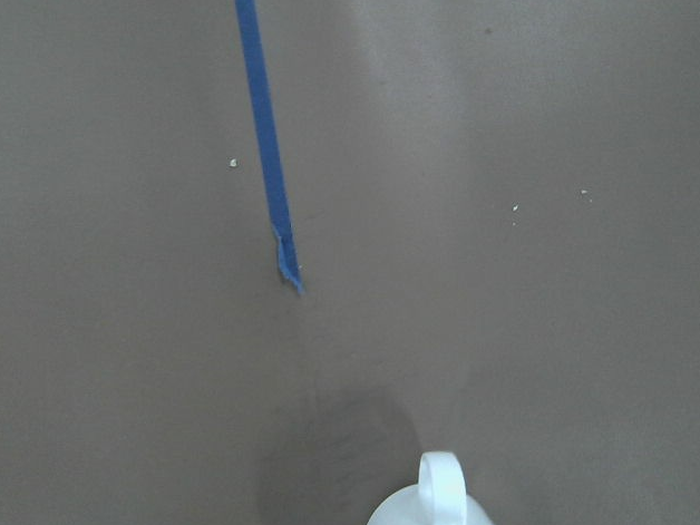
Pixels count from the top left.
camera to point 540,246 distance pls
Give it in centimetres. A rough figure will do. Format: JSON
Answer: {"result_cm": 26}
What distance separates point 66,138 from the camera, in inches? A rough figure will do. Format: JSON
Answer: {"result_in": 10}
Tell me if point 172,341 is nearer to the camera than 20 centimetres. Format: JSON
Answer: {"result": false}
